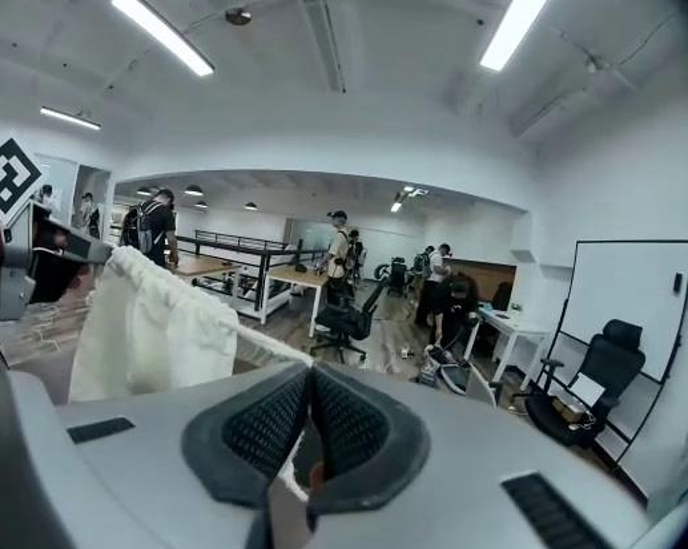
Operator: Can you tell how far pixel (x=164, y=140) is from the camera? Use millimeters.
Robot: 2363 millimeters
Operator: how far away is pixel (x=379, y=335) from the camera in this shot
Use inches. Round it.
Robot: 119 inches
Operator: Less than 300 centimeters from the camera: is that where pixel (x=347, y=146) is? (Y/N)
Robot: Y
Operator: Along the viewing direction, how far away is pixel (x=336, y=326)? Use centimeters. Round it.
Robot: 209 centimeters
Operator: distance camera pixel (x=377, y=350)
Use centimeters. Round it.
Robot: 254 centimeters
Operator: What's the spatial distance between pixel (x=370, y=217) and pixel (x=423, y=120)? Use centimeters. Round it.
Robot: 302 centimeters
